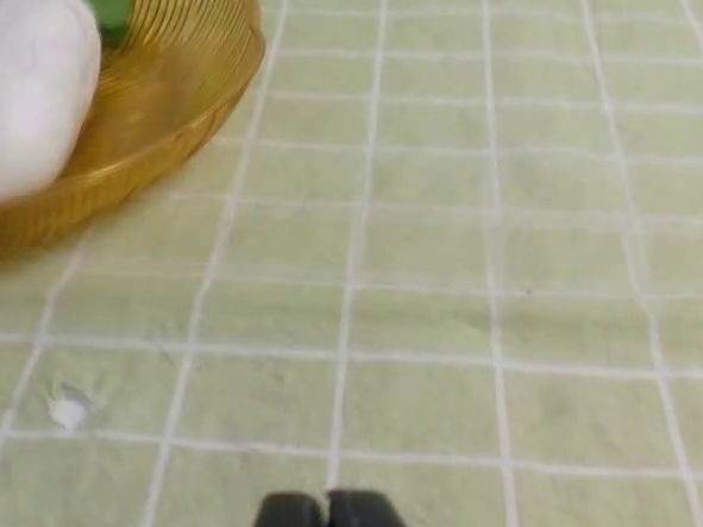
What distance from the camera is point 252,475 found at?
0.974ft

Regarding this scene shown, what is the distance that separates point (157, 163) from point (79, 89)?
65 millimetres

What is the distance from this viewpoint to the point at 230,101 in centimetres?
39.6

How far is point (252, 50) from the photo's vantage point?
429 millimetres

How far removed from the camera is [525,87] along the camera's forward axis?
48.3 centimetres

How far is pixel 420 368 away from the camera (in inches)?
13.18

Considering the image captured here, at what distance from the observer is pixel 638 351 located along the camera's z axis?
34.4 centimetres

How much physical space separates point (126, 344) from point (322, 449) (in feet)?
0.250

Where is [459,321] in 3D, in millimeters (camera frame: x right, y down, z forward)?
(35, 19, 353)

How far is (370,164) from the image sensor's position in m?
0.430

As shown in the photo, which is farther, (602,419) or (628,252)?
(628,252)

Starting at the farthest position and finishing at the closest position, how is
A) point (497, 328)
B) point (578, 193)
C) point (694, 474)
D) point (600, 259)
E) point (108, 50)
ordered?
point (108, 50)
point (578, 193)
point (600, 259)
point (497, 328)
point (694, 474)

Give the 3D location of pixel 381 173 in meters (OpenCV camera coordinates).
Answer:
(0.012, -0.035, 0.425)

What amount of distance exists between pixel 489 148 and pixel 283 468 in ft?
0.628

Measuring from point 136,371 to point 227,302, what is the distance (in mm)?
43

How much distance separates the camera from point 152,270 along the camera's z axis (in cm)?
37.0

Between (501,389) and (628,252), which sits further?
(628,252)

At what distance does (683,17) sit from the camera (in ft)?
1.782

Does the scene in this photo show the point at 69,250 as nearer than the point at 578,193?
Yes

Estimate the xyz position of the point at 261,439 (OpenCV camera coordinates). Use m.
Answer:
(-0.026, 0.051, 0.308)

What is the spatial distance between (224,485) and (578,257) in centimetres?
15.8

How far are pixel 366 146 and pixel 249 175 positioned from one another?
0.052 metres

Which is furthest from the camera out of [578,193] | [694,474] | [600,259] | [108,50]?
[108,50]
